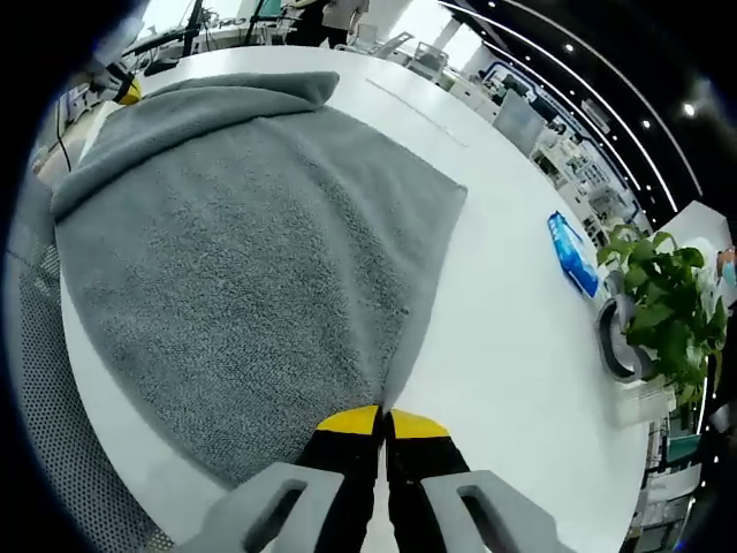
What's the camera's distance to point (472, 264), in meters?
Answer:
~0.205 m
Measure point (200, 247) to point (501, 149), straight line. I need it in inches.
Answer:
~28.7 in
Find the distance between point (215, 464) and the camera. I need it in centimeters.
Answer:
~7.0 cm
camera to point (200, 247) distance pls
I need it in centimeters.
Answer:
~11.0 cm
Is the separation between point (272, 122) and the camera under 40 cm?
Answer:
yes
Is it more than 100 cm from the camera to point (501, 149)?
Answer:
no
